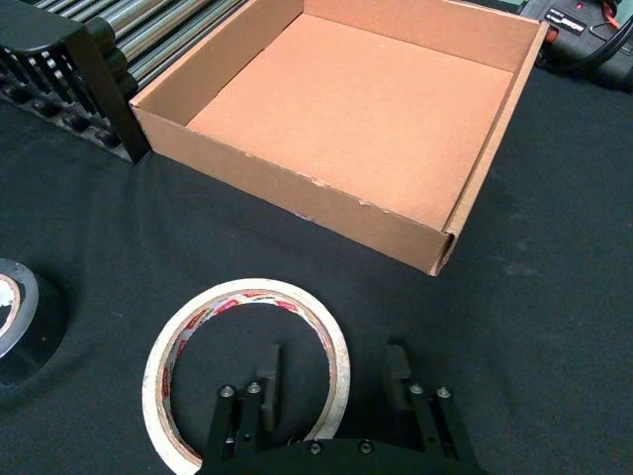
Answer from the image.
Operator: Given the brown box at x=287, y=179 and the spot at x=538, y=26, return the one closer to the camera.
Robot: the brown box at x=287, y=179
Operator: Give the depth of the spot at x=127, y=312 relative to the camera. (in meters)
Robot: approx. 0.198 m
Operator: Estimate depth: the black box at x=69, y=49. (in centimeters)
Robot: approx. 18.4 cm
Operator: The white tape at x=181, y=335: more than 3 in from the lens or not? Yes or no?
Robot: yes
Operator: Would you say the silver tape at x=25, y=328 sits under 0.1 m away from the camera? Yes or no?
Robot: no
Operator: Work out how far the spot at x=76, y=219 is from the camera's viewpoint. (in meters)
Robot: approx. 0.232 m
